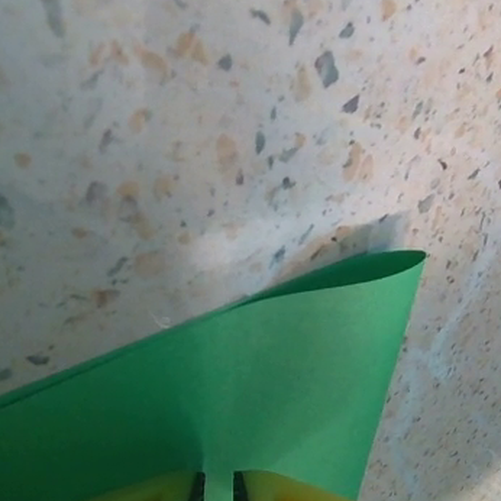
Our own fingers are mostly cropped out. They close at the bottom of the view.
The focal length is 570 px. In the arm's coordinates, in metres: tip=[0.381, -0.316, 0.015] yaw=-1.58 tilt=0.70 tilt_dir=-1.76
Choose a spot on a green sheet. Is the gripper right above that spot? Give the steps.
Green sheet: at (271, 382)
Going straight down, the gripper lands at: (213, 491)
Error right in the picture ≈ 0.012 m
Error up in the picture ≈ 0.017 m
Picture right, in the arm's axes = (cos(yaw), sin(yaw)) = (cos(-1.58), sin(-1.58)) = (-0.009, -1.000)
Picture up, in the arm's axes = (-sin(yaw), cos(yaw)) = (1.000, -0.009)
Move = error right · picture right + error up · picture up = 0.012 · (-0.009, -1.000) + 0.017 · (1.000, -0.009) = (0.017, -0.012) m
Goal = tip + move = (0.381, -0.316) + (0.017, -0.012) = (0.398, -0.328) m
Length of the move = √(0.017² + (-0.012)²) = 0.021 m
Lined up (within 0.02 m)? 0.021 ≥ 0.02, so no
